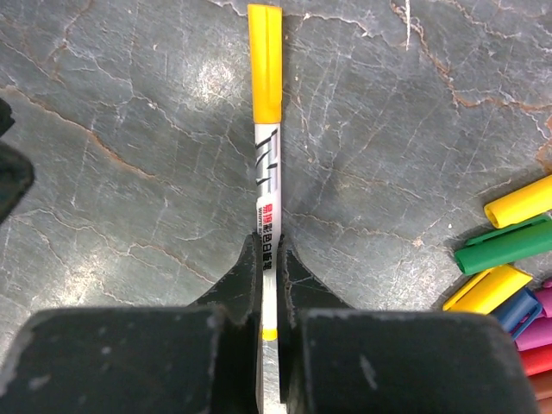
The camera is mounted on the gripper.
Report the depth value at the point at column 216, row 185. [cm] Approximately 14.5 centimetres
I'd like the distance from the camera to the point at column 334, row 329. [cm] Approximately 3.4 centimetres
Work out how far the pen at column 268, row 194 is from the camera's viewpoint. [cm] Approximately 13.5 centimetres
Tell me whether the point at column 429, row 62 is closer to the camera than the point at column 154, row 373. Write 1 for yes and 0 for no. 0
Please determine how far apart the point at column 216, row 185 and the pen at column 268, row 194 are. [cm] Approximately 2.5 centimetres
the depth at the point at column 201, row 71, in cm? Approximately 13.1 centimetres
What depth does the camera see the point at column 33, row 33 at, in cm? Approximately 13.0 centimetres
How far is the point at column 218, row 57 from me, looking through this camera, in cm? Approximately 12.9 centimetres
